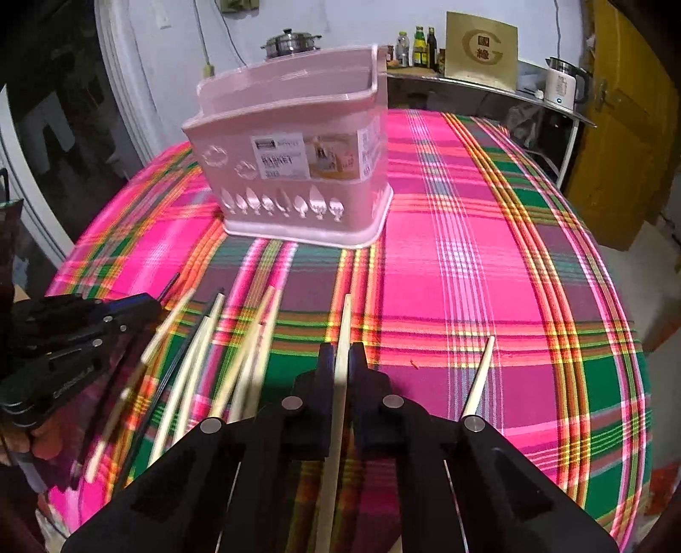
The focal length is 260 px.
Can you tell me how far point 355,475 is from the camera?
10.2cm

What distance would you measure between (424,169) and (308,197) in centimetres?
15.8

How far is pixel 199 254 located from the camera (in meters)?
0.210

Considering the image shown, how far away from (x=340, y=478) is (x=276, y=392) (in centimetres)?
5.8

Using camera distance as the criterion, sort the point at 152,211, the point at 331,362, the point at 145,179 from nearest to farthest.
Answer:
the point at 331,362, the point at 152,211, the point at 145,179

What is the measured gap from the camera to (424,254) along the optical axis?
0.180m

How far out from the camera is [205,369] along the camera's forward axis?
0.143 meters

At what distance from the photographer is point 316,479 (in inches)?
4.00

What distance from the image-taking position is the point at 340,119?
119 millimetres

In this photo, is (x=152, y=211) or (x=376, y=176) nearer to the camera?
(x=376, y=176)

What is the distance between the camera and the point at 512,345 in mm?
129

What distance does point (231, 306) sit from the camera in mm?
172

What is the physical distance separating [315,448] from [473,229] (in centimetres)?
19.5

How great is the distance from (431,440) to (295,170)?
0.159 metres

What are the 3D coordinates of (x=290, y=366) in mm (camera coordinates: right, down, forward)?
(-27, 46, 140)

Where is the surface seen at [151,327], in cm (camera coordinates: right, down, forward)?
(-14.8, 3.3, 16.7)

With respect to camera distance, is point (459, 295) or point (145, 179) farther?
point (145, 179)

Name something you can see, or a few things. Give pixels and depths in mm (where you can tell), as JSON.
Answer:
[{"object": "pale chopstick", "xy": [344, 340]}, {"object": "pink basket", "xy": [294, 170], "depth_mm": 155}]
